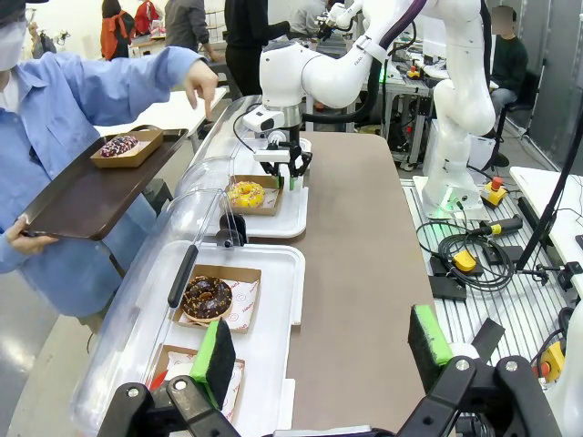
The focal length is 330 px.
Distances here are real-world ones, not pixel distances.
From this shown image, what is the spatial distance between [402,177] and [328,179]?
5.842 feet

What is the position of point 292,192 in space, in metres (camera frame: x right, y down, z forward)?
(0.004, -0.078, 0.836)

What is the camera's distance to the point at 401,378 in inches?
18.52

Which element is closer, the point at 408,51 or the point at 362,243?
the point at 362,243

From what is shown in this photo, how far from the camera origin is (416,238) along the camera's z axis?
717mm

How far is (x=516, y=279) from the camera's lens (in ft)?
2.54

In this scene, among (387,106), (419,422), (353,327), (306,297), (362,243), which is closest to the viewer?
(419,422)

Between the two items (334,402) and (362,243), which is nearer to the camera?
(334,402)

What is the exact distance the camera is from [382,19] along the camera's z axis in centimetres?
52.1

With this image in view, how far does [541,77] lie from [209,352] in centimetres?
400.1

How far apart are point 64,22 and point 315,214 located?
4574 mm

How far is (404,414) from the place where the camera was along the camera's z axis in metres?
0.42

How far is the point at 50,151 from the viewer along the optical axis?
1.647 feet

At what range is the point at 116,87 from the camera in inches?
23.28

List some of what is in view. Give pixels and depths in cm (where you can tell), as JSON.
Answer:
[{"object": "dark tray", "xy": [81, 196]}, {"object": "chocolate donut", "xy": [207, 297], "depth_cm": 56.4}]

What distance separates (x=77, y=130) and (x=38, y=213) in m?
0.23

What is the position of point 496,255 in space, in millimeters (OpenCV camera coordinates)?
(603, 94, 836)

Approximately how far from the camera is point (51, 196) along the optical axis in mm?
464
